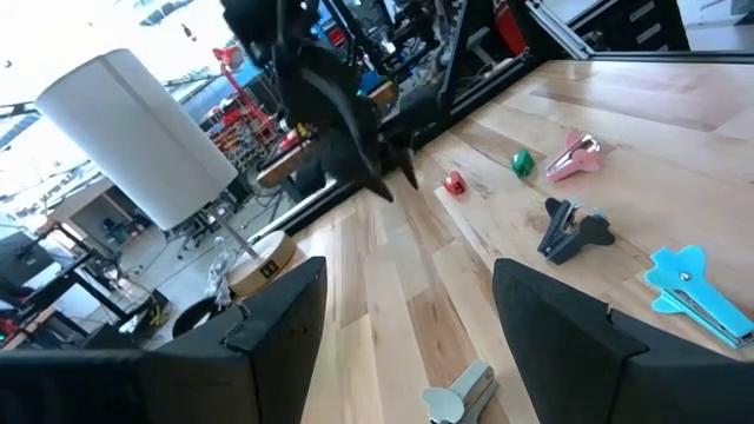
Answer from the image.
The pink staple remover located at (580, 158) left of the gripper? No
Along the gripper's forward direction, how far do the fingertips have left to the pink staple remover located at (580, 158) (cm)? Roughly 28.0 centimeters
